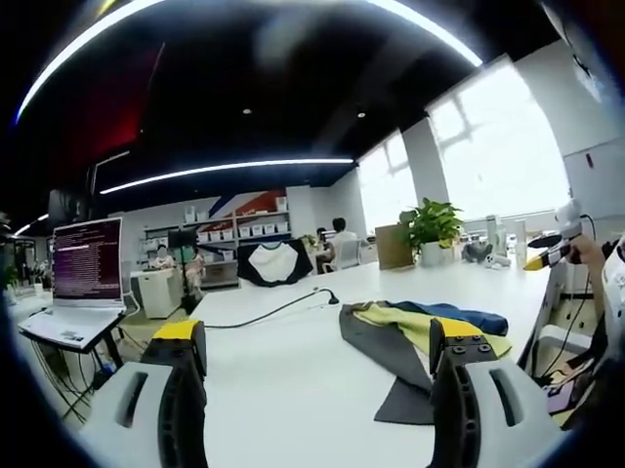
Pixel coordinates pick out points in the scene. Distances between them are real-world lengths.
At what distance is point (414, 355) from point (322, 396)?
0.172 m

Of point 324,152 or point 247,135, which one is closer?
point 247,135

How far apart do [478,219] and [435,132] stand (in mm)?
1408

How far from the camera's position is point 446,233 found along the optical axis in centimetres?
95.3

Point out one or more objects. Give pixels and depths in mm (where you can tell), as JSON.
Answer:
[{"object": "crumpled garment", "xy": [410, 320], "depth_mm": 383}, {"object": "white table", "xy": [292, 390], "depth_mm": 253}, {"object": "flat dark grey sheet", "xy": [386, 356], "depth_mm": 309}, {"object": "black cable", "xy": [269, 313]}, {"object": "black-and-white shirt", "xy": [274, 261], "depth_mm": 1277}, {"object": "open laptop", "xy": [85, 265]}]

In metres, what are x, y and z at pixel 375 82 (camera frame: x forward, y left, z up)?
(1.986, -0.689, 1.851)

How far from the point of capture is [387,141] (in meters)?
3.527

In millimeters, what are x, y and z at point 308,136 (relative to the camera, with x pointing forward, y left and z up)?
(3235, 199, 1631)

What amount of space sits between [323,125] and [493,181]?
259.0cm

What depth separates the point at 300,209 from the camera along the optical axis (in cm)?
549.5

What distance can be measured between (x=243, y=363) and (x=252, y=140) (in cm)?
339.6

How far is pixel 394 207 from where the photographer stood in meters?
3.657

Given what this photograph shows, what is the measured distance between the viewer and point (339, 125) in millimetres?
3010

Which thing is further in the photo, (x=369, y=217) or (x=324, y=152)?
(x=369, y=217)

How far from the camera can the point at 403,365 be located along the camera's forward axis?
26.7cm

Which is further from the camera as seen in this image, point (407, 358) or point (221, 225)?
point (221, 225)

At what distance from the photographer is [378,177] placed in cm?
398.7

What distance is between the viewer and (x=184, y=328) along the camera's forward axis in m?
0.084
